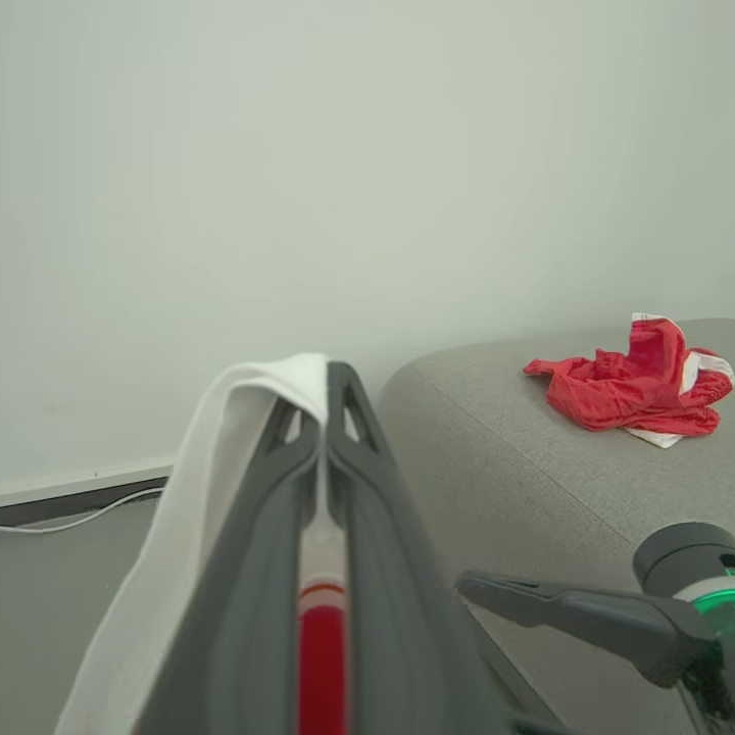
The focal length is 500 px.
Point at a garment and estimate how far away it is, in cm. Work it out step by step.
Position in the image: (646, 391)
Edges: (596, 430), (675, 324)
Size in the image = √((675 − 596)² + (430 − 324)²) = 132 px
Real size ≈ 13.6 cm
Distance from the camera = focal length × real size ÷ size in the image = 500 × 13.6 ÷ 132 = 51.5 cm
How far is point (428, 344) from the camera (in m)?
0.899
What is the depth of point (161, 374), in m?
0.692
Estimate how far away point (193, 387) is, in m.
0.724
